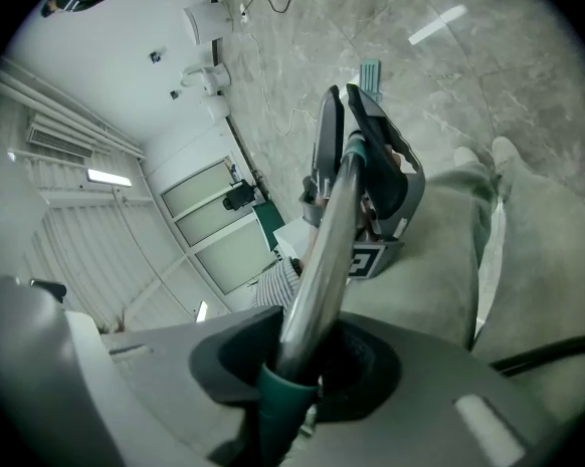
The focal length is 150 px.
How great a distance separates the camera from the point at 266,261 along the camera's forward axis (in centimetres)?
442.5

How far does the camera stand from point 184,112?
2.846m

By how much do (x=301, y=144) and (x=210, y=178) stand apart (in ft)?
10.897

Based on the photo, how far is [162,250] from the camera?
9.672 feet

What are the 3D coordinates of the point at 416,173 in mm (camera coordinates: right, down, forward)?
(93, -45, 90)

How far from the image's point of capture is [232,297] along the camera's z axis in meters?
4.274

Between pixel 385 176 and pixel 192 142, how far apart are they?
4803 mm

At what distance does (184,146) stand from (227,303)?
15.276ft

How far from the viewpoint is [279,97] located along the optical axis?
45.23 inches

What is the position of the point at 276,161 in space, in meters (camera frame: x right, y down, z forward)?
(-0.241, -1.097, 2.170)

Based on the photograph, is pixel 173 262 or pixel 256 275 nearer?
pixel 173 262

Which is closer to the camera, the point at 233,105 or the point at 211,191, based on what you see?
the point at 233,105

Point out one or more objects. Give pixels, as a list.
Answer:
- shaft [322,246]

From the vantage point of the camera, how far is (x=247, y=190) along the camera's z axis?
367.9 centimetres

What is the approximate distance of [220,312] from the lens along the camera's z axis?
3893 mm

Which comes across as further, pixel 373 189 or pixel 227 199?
pixel 227 199

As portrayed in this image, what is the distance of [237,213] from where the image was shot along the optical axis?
13.274ft

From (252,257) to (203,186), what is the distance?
7.877 feet
